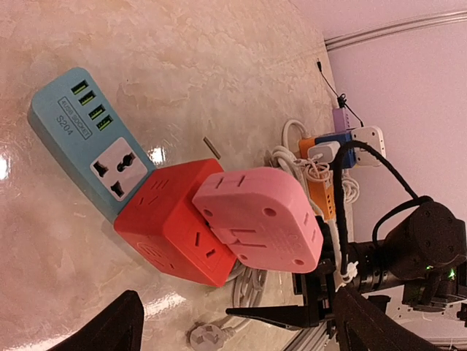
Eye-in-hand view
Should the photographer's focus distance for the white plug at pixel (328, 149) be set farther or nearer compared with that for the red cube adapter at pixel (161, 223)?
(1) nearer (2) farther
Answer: 2
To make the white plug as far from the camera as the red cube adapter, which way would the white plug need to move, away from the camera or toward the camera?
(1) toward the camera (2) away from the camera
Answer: 1
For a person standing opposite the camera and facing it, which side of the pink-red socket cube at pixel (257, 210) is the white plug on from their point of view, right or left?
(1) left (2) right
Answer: 1
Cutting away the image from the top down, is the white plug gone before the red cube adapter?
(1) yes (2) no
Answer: 1
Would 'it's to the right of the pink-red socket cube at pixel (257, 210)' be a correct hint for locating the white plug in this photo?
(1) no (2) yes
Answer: 2
